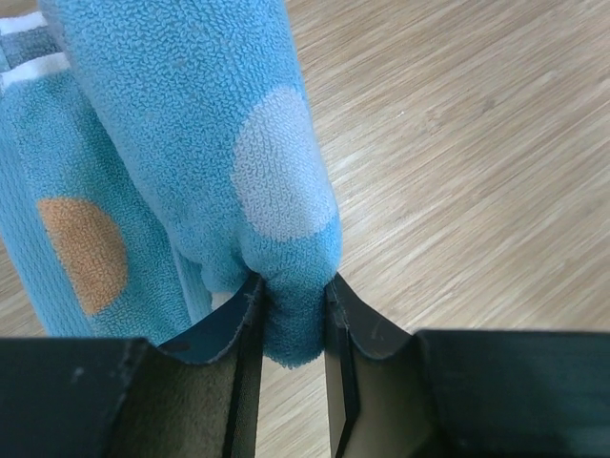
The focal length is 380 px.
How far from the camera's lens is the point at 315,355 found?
0.133 m

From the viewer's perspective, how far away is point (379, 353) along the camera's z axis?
67 millimetres

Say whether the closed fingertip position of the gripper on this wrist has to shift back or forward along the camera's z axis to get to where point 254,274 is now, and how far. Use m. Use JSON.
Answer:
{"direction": "back", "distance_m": 0.019}

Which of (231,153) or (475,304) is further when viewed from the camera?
(475,304)

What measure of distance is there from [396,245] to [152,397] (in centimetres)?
16.1

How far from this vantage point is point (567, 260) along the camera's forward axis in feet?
0.747

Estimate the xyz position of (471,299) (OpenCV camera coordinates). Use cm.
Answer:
(9.3, 3.8, 20.9)

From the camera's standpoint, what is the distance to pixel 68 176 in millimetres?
122

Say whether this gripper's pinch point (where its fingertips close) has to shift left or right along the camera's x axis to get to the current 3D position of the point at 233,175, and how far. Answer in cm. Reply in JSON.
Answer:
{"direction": "left", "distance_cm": 1.8}

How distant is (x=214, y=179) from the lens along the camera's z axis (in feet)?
0.367

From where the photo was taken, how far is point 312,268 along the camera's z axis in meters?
0.118

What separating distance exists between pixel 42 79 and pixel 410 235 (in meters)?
0.163

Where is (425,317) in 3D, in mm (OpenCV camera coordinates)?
(64, 46, 201)

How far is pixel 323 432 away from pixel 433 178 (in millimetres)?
142

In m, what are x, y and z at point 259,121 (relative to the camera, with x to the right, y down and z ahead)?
(-0.013, -0.031, 0.107)

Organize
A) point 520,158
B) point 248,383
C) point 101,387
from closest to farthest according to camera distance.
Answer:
point 101,387 → point 248,383 → point 520,158

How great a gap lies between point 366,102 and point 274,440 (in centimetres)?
16.8

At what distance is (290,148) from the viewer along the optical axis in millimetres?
108

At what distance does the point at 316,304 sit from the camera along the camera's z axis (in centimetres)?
12.5

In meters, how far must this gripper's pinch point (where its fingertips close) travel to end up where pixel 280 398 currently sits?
0.071

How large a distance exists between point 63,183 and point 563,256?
0.261 meters

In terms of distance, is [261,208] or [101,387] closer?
[101,387]

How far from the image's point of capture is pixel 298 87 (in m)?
0.111

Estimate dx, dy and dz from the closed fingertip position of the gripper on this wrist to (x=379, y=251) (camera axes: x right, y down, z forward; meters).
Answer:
(0.040, -0.008, 0.036)

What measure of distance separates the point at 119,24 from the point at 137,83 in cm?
1.5

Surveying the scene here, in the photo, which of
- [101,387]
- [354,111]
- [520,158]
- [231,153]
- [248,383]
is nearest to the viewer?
[101,387]
